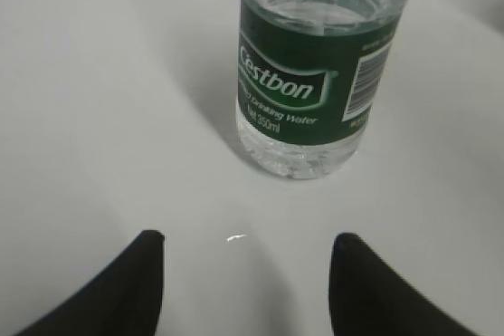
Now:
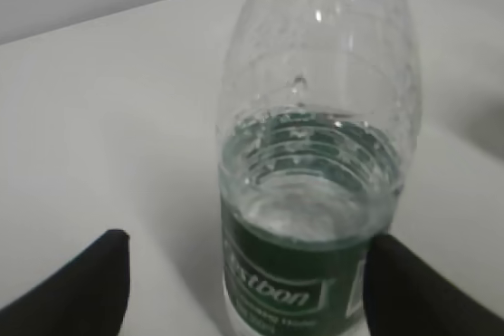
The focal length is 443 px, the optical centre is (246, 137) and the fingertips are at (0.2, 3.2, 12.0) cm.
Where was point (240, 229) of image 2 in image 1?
[256, 21]
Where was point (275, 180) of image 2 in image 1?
[292, 4]
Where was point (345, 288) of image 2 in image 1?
[345, 85]
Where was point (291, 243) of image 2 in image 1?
[301, 26]
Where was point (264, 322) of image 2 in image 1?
[271, 121]
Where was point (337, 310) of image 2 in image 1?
[337, 108]
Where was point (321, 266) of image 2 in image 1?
[326, 56]
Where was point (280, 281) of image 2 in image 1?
[289, 71]
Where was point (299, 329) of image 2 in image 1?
[302, 126]
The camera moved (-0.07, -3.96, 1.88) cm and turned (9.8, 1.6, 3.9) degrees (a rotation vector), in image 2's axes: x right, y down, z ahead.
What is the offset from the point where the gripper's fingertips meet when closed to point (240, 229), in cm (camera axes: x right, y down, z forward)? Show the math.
Same point in image 1: (256, 21)
Lens distortion: small
Without the rotation = (256, 21) rotated by (-9.8, -1.6, -3.9) degrees = (238, 99)
Parallax in y = 99 - 229 = -130 px
Pixels from centre = 99 - 137 = -38 px
Depth = (focal length · move down - pixels from centre · move ahead) / parallax = (443 · (-3.96) - (-38) · 1.88) / (-130) = (-1754.28 - (-71.44)) / (-130) = -1682.84 / (-130) = 12.9 cm
Right of the camera = (x - centre x) · depth / focal length = (240 - 246) · 12.9 / 443 = -0.2 cm
Down from the camera = (y - centre y) · depth / focal length = (229 - 137) · 12.9 / 443 = 2.7 cm
Offset = (right, down, depth) - fingertips = (-0.2, 2.7, 12.9) - (0.2, 3.2, 12.0) = (-0.4, -0.5, 0.9) cm
Is that point where the fingertips would close? maybe
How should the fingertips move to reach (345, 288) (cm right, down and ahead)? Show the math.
Same point in image 1: (345, 85)
Lens distortion: small
Without the rotation = (345, 85) rotated by (-9.8, -1.6, -3.9) degrees = (330, 155)
Parallax in y = 155 - 288 = -133 px
Pixels from centre = 155 - 137 = 18 px
Depth = (focal length · move down - pixels from centre · move ahead) / parallax = (443 · (-3.96) - 18 · 1.88) / (-133) = (-1754.28 - 33.84) / (-133) = -1788.12 / (-133) = 13.4 cm
Right of the camera = (x - centre x) · depth / focal length = (345 - 246) · 13.4 / 443 = 3.0 cm
Down from the camera = (y - centre y) · depth / focal length = (288 - 137) · 13.4 / 443 = 4.6 cm
Offset = (right, down, depth) - fingertips = (3.0, 4.6, 13.4) - (0.2, 3.2, 12.0) = (2.8, 1.4, 1.4) cm
Is that point where the fingertips would close? maybe
